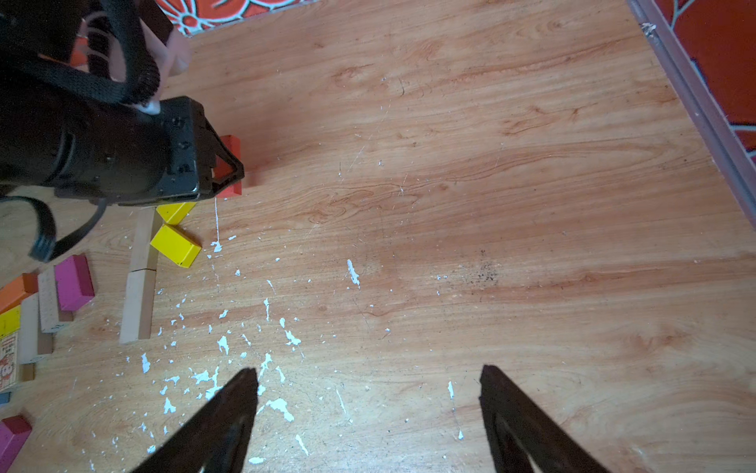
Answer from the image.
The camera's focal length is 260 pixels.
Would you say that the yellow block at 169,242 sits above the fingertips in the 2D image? Yes.
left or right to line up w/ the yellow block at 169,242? The lateral correction needed for the yellow block at 169,242 is to the left.
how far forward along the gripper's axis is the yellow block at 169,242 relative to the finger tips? Looking down the gripper's axis, the fingertips are behind the yellow block at 169,242 by 22.2 centimetres.
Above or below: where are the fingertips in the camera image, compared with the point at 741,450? The fingertips appear above the point at 741,450 in the camera image.
